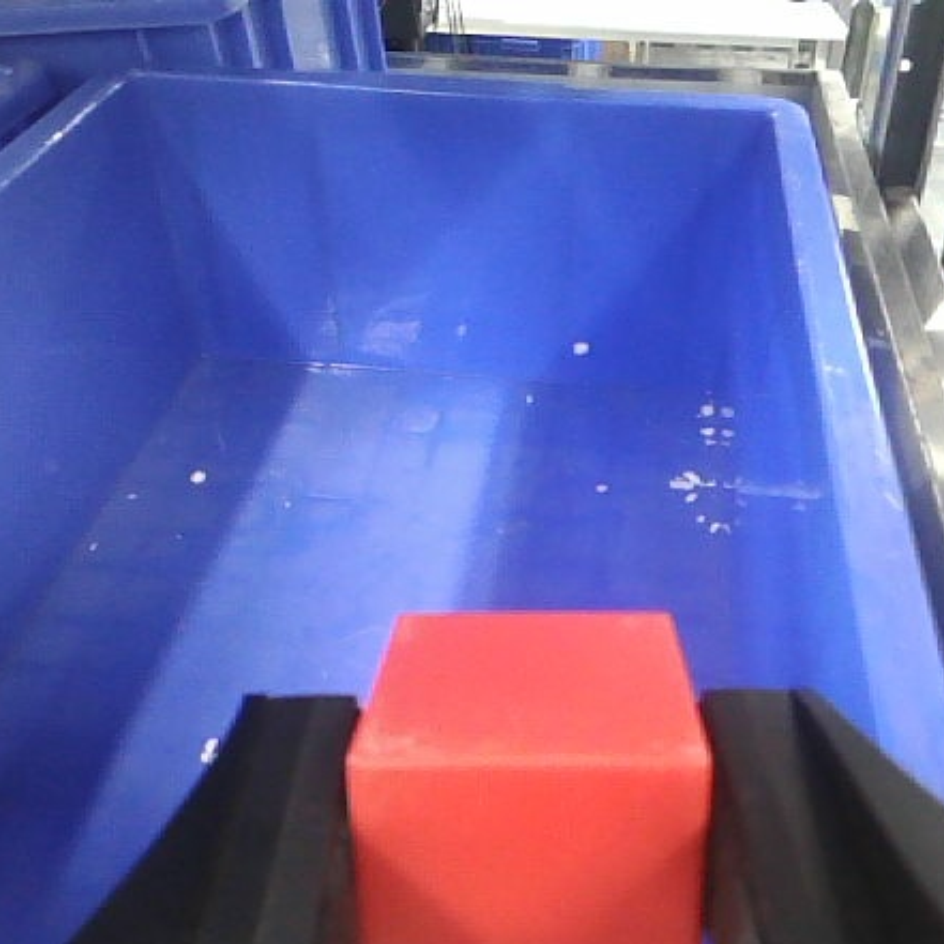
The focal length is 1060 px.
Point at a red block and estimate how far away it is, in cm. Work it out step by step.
Position in the image: (531, 750)
Opposite edges: (349, 819), (709, 819)
Size in the image = 709 - 349 = 360 px
Real size ≈ 3.1 cm
Distance = focal length × real size / size in the image = 1060 × 3.1 / 360 = 9.1 cm
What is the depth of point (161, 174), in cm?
55.8
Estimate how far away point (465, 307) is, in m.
0.589
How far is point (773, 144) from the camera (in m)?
0.485
